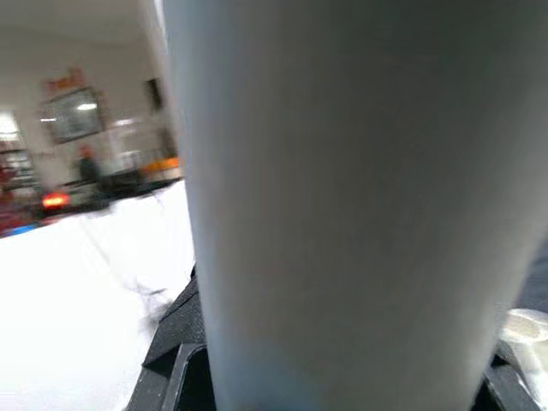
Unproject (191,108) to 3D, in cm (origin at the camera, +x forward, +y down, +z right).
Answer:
(4.6, -1.2, -1.1)

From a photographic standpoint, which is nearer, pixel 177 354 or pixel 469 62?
pixel 469 62

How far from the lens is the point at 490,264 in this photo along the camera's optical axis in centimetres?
4.6

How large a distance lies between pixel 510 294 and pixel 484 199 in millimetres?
20

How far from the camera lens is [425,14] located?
1.34 inches

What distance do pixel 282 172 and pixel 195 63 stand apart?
0.68 inches

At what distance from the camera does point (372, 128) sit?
3.8cm

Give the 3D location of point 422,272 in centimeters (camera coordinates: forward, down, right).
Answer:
(4.5, 1.0, 1.9)

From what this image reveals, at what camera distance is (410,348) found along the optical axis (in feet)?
0.165

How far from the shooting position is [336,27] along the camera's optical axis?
0.035 metres

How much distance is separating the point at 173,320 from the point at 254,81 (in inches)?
2.24

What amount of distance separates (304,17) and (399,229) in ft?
0.088

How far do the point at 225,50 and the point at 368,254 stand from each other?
0.099 ft

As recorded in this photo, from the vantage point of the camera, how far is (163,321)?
0.076m

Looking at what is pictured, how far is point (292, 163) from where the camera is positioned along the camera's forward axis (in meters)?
0.041

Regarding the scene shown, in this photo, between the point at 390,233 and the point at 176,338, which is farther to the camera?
the point at 176,338

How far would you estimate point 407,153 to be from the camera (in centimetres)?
3.9

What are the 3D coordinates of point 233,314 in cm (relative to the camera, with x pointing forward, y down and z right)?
(5.4, 1.9, -0.7)

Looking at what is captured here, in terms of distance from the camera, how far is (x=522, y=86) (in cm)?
3.7
